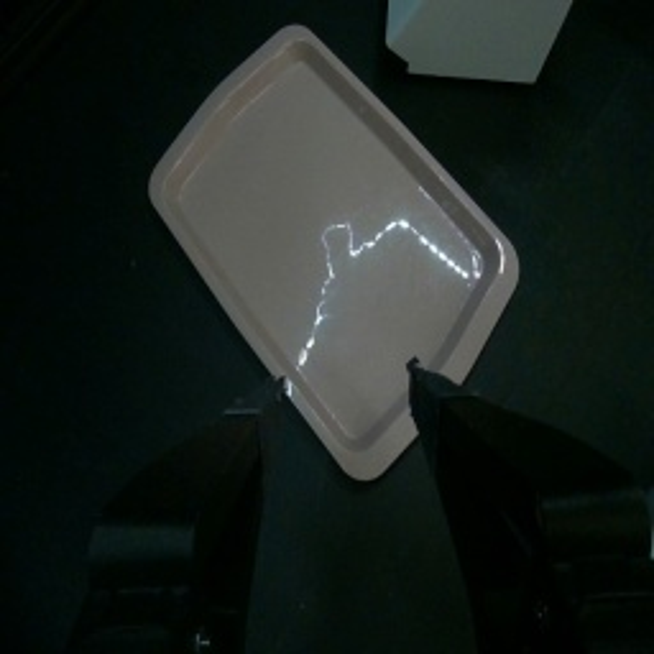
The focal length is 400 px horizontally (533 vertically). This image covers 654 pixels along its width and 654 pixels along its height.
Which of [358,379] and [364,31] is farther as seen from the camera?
[364,31]

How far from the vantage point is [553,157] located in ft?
1.00

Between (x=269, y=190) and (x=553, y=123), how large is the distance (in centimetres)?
22.4

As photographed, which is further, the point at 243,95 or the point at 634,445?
the point at 243,95

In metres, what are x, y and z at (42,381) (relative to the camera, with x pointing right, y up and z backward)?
(-0.211, -0.029, -0.292)

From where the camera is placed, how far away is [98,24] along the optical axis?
1.184 ft

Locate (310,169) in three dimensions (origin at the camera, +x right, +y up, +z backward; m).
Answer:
(-0.014, 0.093, -0.309)

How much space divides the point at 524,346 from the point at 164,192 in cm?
27.9

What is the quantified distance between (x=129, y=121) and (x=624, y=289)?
39.8 centimetres

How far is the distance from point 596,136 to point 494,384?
0.17 meters

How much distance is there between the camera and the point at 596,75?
315mm

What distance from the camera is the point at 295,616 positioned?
24.6 centimetres

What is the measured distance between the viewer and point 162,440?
27.7 centimetres

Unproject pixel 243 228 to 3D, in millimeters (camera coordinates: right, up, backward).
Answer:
(-64, 57, -302)

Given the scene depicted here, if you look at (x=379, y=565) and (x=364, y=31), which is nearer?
(x=379, y=565)

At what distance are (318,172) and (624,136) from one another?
9.28 inches

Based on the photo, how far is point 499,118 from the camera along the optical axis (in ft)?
1.03

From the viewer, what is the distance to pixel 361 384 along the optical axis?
0.27 metres

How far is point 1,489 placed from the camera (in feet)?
0.91

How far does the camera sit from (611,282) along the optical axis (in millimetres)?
282

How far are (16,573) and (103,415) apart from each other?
0.303ft
